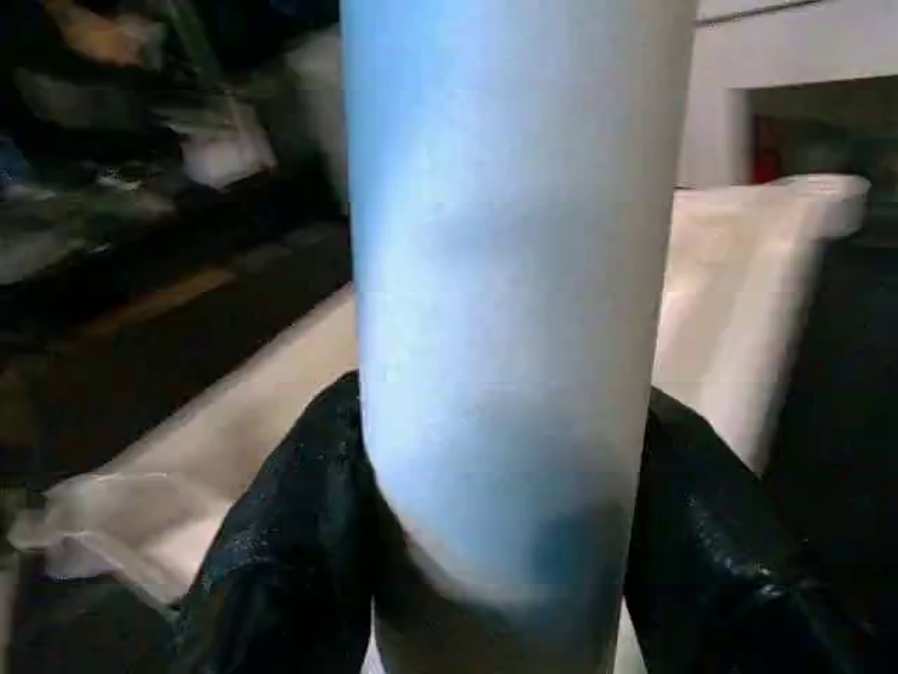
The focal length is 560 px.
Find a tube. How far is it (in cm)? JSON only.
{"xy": [515, 125], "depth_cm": 5.7}
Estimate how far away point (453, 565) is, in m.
0.07
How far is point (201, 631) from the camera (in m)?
0.05
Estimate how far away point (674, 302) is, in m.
0.42
